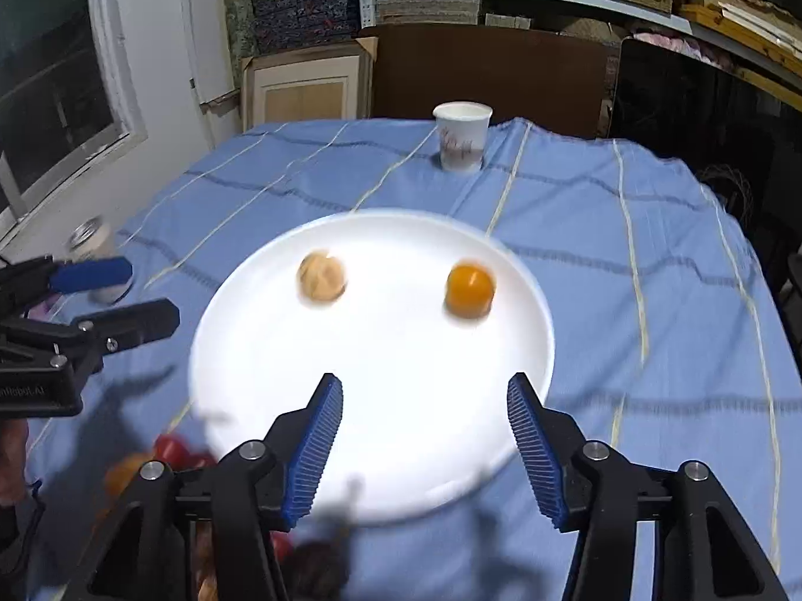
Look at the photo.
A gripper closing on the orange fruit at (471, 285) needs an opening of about 3.5 centimetres.
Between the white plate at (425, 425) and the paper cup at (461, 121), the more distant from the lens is the paper cup.
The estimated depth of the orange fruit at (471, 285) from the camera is 25.9 centimetres.
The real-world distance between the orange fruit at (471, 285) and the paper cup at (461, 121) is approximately 24.7 centimetres.
